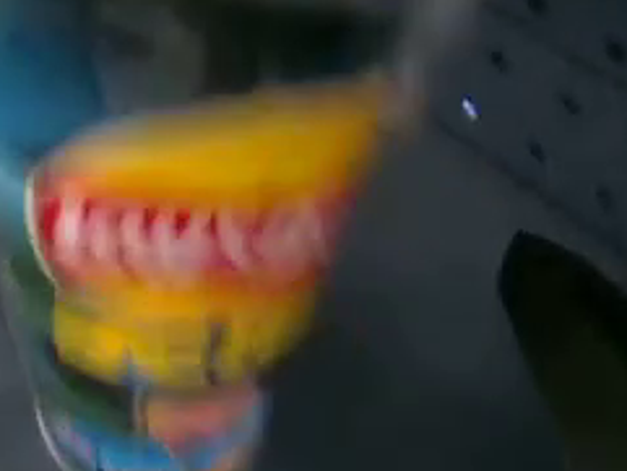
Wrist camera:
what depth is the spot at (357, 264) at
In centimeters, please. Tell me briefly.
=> About 28.3 centimeters.
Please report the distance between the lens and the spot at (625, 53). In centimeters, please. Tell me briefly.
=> It's 26.0 centimeters away.
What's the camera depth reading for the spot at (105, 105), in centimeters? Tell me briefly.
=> About 6.9 centimeters from the camera.
